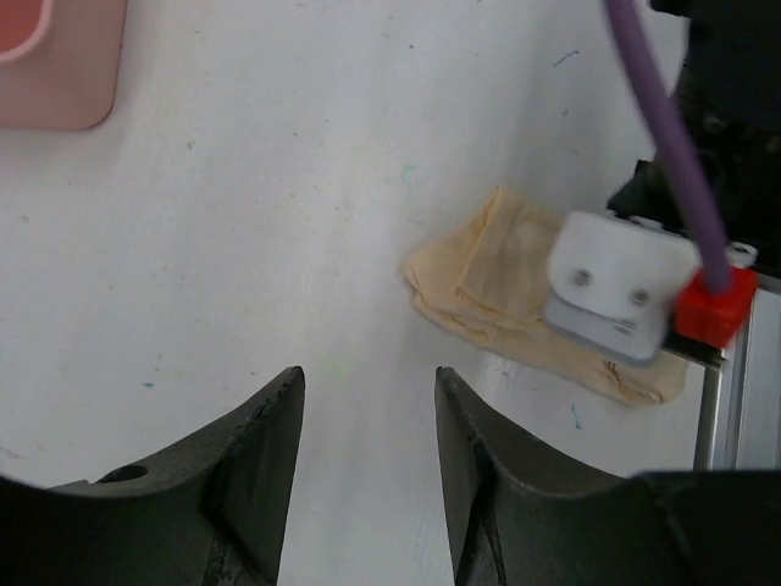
1. Under 34 cm from my fingertips to the tan cloth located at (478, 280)?
Yes
